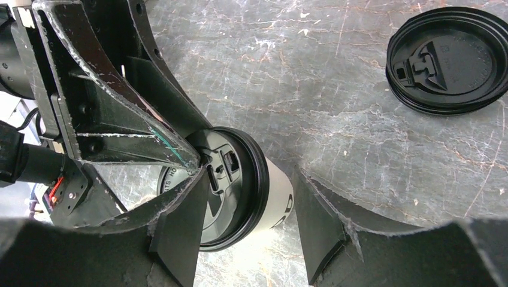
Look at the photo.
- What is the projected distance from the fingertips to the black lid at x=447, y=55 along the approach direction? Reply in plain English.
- Looking down the gripper's axis, the fingertips are behind the black lid at x=447, y=55 by 11.8 centimetres.
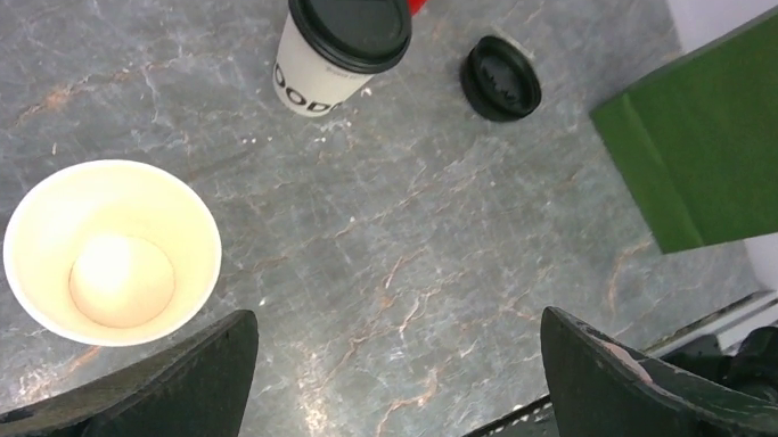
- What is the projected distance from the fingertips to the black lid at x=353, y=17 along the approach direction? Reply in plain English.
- Looking down the gripper's axis, the fingertips are behind the black lid at x=353, y=17 by 25.2 centimetres.
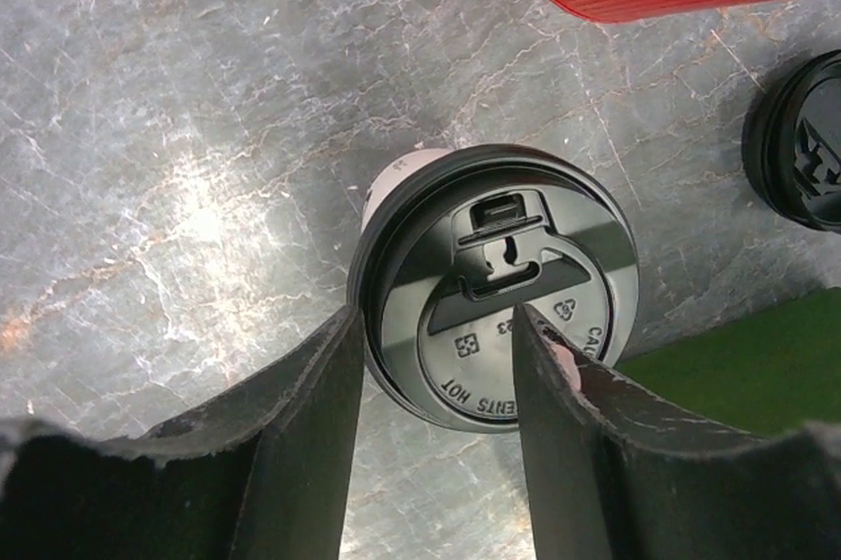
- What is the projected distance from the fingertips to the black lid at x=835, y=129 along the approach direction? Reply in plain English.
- Looking down the gripper's axis, the fingertips are behind the black lid at x=835, y=129 by 15.1 centimetres.
